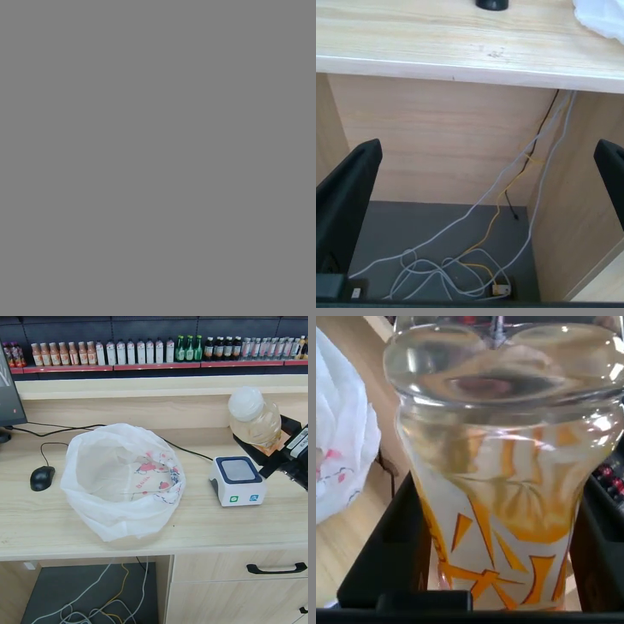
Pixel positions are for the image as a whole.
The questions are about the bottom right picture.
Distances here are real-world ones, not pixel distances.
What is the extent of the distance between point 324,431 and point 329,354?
0.327 ft

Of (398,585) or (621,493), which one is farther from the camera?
(621,493)

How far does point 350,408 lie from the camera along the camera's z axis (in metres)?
0.377

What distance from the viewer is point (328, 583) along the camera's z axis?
0.262m

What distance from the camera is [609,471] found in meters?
1.988

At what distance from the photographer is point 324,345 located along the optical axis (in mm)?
354

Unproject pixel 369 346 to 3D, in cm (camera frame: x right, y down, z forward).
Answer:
(-21.1, -25.9, 58.9)

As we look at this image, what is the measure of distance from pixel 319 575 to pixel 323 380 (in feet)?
0.792

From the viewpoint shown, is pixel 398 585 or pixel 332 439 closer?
pixel 398 585

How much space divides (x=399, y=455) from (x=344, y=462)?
0.795ft

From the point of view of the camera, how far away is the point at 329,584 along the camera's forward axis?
0.261 metres

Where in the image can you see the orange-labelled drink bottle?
(502, 487)

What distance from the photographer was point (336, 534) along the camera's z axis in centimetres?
31.4

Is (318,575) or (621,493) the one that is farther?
(621,493)

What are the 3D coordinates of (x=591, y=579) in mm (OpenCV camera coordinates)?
(36, 32, 81)

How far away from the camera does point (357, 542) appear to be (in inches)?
13.01

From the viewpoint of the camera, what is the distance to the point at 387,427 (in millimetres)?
587

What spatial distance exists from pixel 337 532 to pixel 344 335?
0.474 metres
